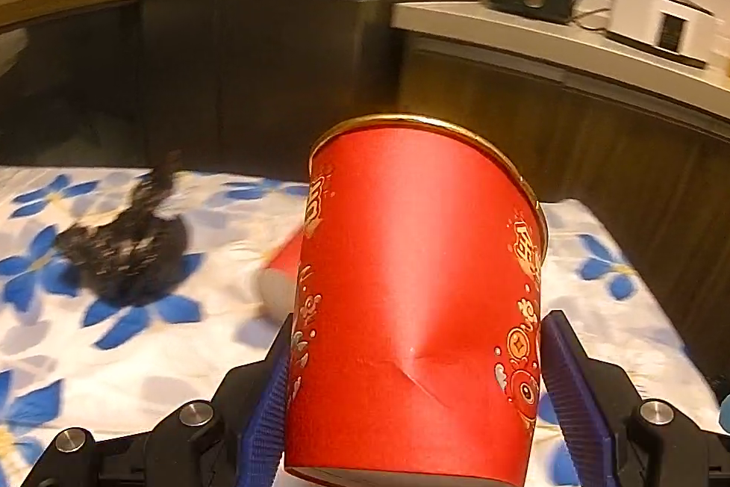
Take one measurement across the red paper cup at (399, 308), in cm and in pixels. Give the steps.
Real size ≈ 5.5 cm
Endpoints: (297, 299), (538, 321)
Apparent size = √((538 − 297)² + (321 − 299)²) = 242 px
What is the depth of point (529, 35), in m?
0.77
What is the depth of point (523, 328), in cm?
10.0
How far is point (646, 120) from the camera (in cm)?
76.1
